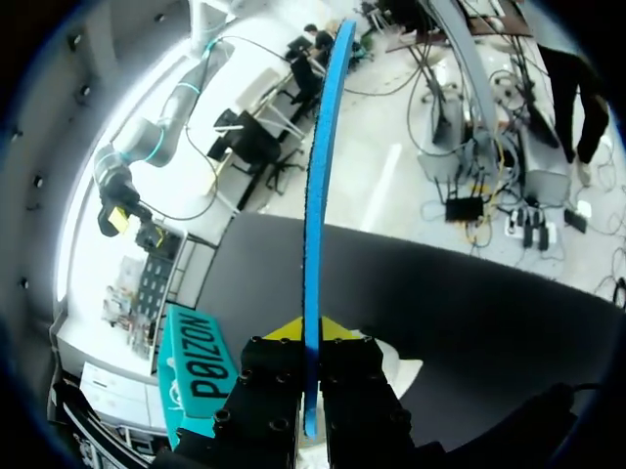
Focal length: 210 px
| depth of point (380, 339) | 0.2 metres |
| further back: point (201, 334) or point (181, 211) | point (181, 211) |
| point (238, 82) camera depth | 2.4 metres |
